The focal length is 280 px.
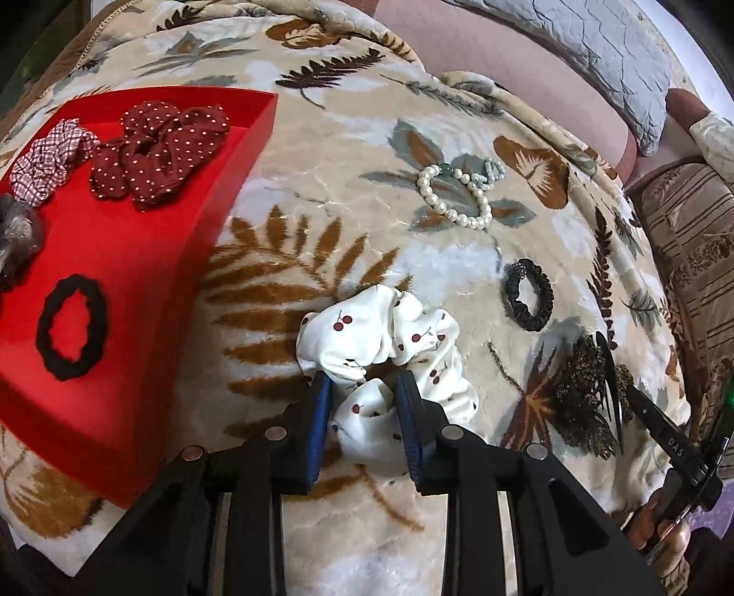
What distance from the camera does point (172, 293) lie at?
89mm

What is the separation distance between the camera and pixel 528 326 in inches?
6.84

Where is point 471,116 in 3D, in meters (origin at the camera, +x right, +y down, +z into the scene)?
(0.138, -0.246, 0.286)

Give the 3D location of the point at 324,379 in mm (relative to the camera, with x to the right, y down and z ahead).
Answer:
(-16, 29, 109)

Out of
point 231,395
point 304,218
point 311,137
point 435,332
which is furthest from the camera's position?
point 311,137

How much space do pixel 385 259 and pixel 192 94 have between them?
18.7 cm

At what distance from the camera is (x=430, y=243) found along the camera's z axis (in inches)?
6.85

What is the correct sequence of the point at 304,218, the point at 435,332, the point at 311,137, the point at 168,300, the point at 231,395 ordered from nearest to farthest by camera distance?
the point at 168,300 → the point at 231,395 → the point at 435,332 → the point at 304,218 → the point at 311,137

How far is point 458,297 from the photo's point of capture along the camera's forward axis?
0.17m

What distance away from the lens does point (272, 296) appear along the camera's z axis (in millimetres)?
130

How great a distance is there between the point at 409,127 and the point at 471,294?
0.17 m

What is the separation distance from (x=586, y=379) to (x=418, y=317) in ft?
0.47

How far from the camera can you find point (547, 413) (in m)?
0.15

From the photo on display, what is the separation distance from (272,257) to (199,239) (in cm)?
4.0

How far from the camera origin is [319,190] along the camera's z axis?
6.41 inches

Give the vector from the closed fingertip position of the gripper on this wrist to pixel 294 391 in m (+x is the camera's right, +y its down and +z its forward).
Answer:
(-0.031, 0.003, -0.013)

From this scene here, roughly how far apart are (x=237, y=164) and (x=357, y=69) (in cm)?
25.3

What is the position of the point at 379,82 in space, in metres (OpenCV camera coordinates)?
(0.016, -0.258, 0.250)

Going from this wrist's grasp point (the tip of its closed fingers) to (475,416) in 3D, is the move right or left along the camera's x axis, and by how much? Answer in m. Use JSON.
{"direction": "right", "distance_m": 0.060}

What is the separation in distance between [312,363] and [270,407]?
27mm

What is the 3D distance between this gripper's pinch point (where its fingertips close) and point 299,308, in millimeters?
46

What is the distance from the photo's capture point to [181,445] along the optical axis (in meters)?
0.09

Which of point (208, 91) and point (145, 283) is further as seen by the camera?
point (208, 91)

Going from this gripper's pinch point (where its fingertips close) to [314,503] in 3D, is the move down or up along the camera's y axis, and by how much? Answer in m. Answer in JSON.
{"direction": "down", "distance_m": 0.050}

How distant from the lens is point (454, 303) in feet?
0.53

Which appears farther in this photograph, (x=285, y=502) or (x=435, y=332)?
(x=435, y=332)

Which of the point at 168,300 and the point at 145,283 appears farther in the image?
the point at 145,283
